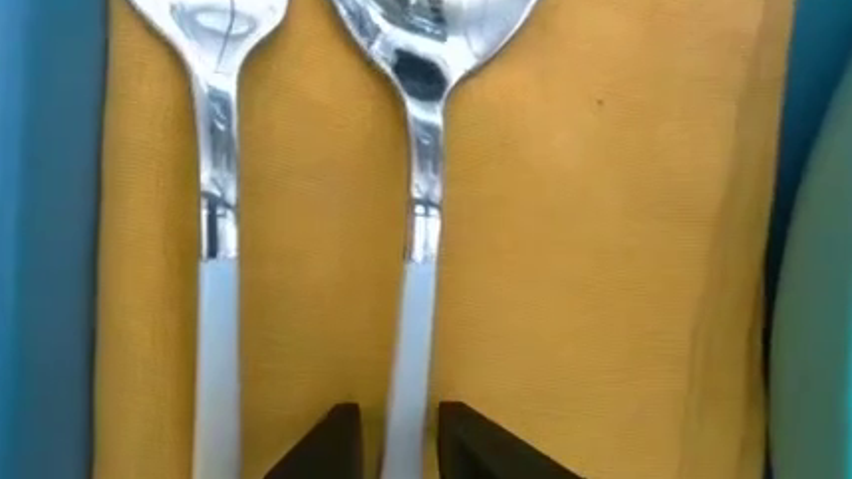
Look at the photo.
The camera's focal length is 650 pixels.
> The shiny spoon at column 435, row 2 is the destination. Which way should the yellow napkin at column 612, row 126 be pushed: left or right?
Left.
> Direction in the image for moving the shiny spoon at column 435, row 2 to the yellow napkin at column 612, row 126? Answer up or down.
Down.
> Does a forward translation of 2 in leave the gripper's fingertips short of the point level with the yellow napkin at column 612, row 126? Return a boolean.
False
